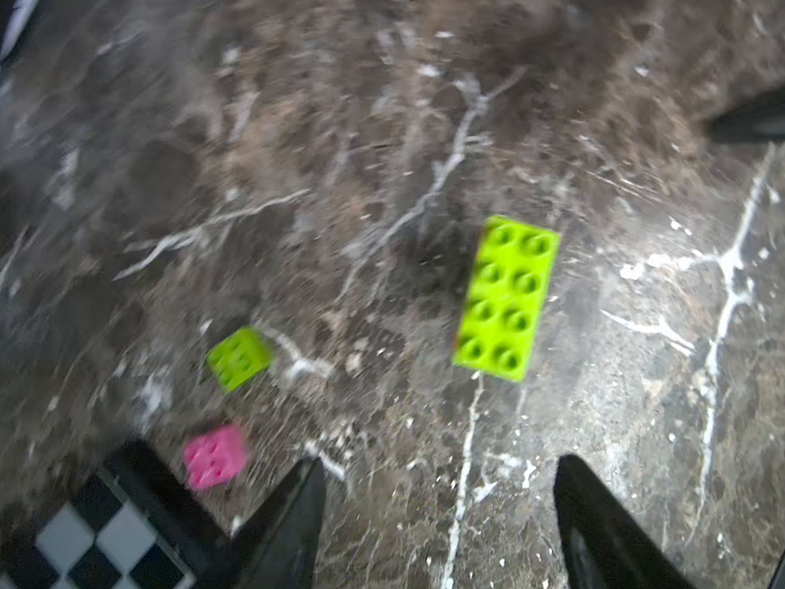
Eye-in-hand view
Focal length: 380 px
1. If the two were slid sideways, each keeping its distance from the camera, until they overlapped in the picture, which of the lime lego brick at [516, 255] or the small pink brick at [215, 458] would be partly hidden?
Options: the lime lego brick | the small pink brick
the small pink brick
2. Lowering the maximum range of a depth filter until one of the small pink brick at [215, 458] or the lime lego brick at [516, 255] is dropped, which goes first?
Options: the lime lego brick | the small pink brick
the small pink brick
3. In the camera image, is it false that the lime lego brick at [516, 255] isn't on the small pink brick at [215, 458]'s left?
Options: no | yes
no
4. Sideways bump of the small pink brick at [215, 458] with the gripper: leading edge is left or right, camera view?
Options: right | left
left
